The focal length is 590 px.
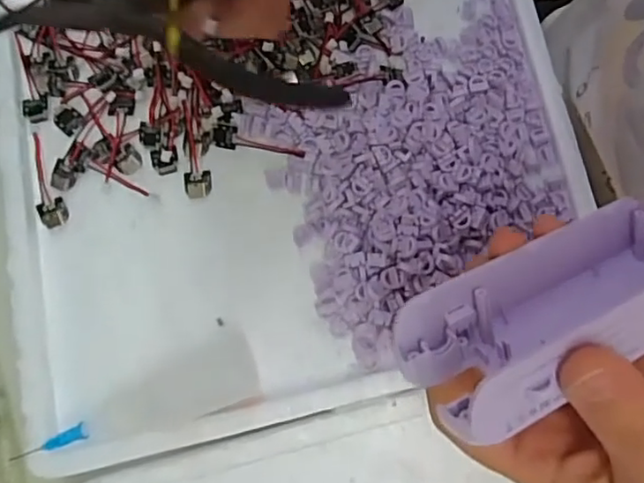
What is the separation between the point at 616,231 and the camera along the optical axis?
208 millimetres

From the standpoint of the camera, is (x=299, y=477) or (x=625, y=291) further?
(x=299, y=477)

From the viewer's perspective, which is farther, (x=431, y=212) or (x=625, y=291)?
(x=431, y=212)

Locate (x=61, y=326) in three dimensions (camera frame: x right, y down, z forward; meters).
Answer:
(-0.115, 0.036, 0.288)

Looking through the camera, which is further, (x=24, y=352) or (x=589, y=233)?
(x=24, y=352)

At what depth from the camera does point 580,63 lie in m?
0.29

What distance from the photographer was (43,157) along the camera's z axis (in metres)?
0.30

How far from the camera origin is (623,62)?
22.1cm

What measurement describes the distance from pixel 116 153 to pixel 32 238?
0.176ft

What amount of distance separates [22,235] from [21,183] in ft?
0.08

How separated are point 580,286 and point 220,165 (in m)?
0.17

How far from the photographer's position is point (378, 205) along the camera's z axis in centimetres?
28.0

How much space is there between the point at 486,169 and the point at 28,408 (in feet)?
0.76

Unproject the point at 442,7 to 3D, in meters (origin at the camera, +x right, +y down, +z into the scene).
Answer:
(0.064, -0.125, 0.295)

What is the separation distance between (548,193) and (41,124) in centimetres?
25.1

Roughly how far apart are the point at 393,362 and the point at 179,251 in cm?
11.3

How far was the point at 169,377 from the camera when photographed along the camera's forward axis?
283 millimetres

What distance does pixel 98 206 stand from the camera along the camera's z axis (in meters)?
0.29

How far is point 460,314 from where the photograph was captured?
0.632 ft

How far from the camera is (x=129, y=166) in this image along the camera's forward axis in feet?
0.97

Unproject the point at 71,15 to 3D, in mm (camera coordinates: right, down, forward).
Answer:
(-83, -77, 199)
